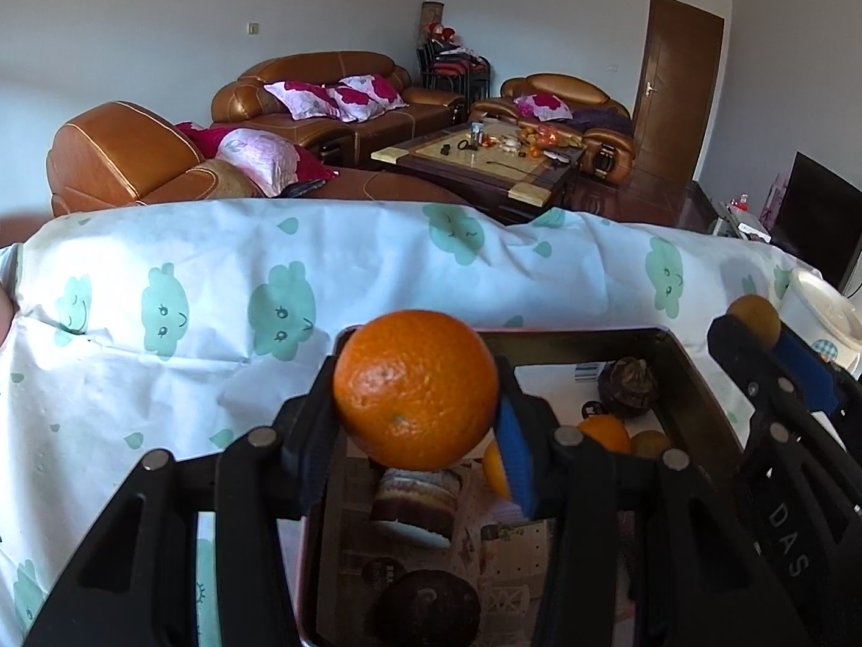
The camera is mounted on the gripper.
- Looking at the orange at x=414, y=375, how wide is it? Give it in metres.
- About 0.044 metres.
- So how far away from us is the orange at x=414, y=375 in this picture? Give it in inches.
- 3.5 inches, roughly.
